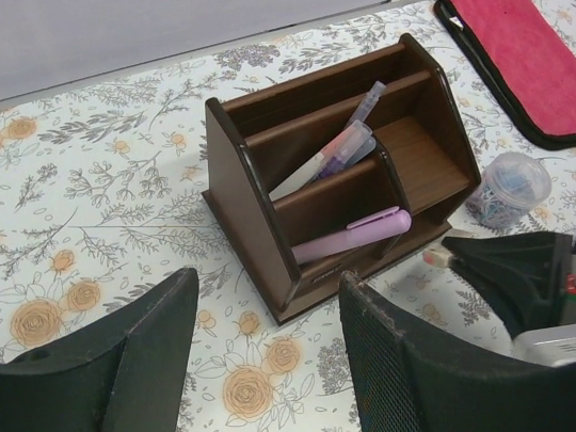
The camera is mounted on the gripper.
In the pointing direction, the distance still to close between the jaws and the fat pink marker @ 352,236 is 115mm.
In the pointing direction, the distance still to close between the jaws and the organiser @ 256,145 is 143mm.
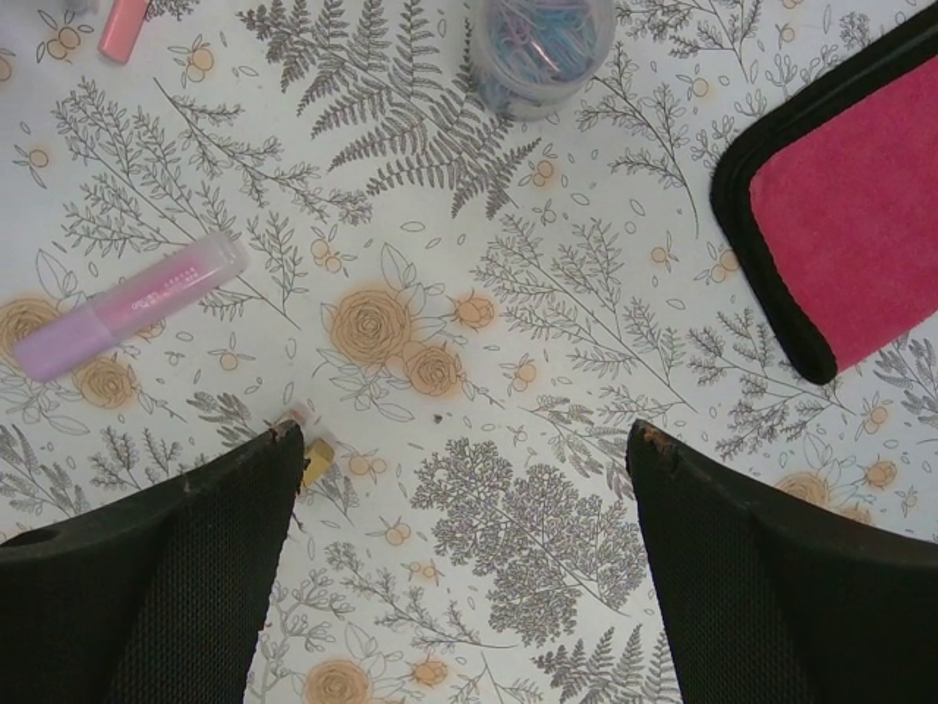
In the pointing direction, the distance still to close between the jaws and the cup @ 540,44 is 190mm.
